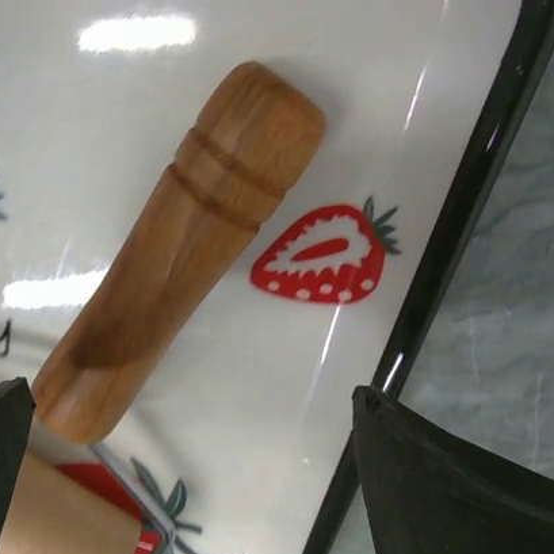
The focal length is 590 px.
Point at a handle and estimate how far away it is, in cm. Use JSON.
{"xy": [248, 148], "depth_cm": 13.3}
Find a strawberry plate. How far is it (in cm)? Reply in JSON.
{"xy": [6, 111], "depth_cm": 16.7}
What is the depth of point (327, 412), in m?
0.196
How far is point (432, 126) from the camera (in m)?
0.152
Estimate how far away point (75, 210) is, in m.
0.177
